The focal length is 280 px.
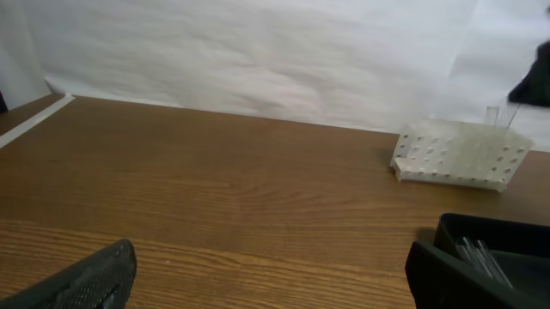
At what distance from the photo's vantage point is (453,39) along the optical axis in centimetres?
52.6

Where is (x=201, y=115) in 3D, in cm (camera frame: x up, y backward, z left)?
(9.0, -62.7, 15.1)

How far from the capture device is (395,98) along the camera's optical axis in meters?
0.588

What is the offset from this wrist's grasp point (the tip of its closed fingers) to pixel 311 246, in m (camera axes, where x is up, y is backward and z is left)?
(-0.072, -0.230, -0.050)

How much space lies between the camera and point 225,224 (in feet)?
1.133

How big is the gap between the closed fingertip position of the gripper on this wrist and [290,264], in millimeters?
223

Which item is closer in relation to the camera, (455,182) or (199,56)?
(455,182)

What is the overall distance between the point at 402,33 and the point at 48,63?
0.772m

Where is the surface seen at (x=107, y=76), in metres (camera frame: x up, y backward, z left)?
(0.180, -0.635, 0.370)

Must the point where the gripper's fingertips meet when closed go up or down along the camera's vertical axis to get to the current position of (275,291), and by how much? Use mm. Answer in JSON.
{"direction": "down", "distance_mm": 98}

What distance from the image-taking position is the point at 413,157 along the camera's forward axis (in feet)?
1.494

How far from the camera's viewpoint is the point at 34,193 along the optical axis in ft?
1.193

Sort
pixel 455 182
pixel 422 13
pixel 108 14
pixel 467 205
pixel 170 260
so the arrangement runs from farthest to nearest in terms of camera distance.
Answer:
pixel 108 14, pixel 422 13, pixel 455 182, pixel 467 205, pixel 170 260

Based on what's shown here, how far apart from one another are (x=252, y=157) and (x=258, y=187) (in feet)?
0.278

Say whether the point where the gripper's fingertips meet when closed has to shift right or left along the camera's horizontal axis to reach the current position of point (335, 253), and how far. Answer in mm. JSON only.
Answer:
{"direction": "right", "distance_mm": 77}

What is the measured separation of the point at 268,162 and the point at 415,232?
0.790 ft

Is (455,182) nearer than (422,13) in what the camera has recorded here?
Yes

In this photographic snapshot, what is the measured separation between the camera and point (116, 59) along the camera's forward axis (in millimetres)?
613

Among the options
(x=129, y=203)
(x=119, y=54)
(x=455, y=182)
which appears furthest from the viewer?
(x=119, y=54)

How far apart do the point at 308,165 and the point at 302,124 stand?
0.565 ft

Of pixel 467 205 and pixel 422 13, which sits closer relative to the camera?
pixel 467 205

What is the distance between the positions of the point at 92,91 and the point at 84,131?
0.192 meters

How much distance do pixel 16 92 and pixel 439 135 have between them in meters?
0.885

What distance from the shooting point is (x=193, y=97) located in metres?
0.636

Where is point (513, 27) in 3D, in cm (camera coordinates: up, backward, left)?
(23.4, -50.7, -44.9)

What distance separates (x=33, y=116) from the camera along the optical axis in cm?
55.5

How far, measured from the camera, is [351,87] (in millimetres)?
587
